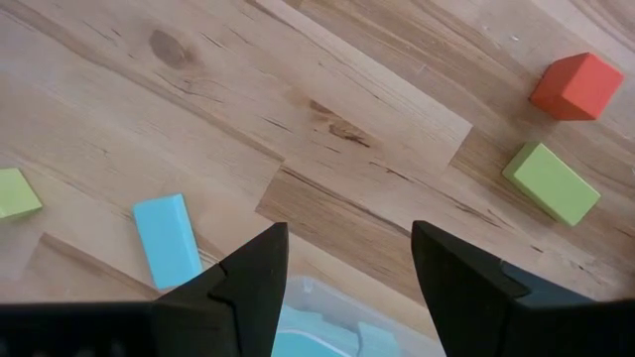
To put the red cube near <577, 84> at the lime green bar, which way in the frame must it move? Answer with up or down.
down
is the robot's hand on the left or right of the red cube near <577, 84> in this shot?
left
Is the lime green bar located right or left of the gripper in the camera view?
right
